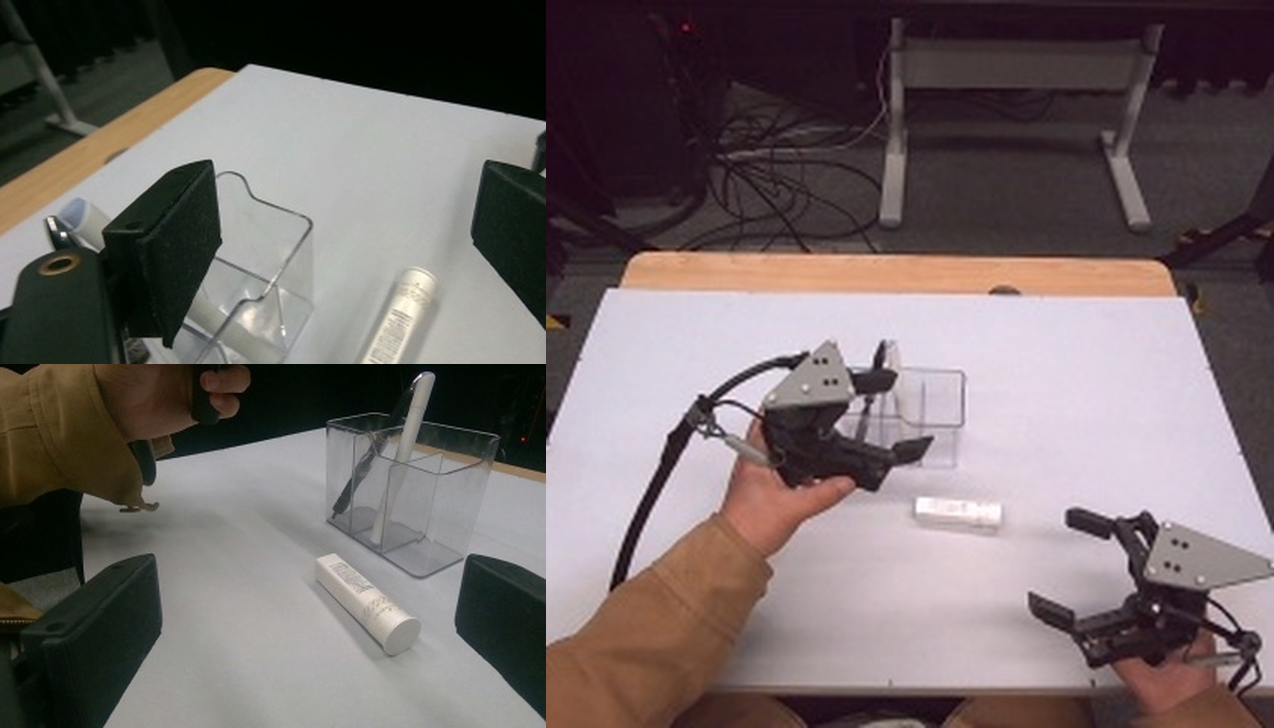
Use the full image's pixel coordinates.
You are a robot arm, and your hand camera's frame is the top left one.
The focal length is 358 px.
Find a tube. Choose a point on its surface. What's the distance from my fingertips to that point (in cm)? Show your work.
Where the fingertips would meet: at (352, 203), depth ≈ 11.2 cm
Tube: at (395, 330), depth ≈ 22.2 cm
Ahead = object depth - fingertip depth = 22.2 - 11.2 = 11.0 cm
Right of the fingertips ≈ 3.7 cm
Down from the fingertips ≈ 8.0 cm
Total distance = √(ahead² + right² + down²) = √(11.0² + 3.7² + 8.0²) = 14.1 cm
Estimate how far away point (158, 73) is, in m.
1.979
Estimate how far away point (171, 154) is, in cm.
39.4
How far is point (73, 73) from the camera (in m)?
1.921
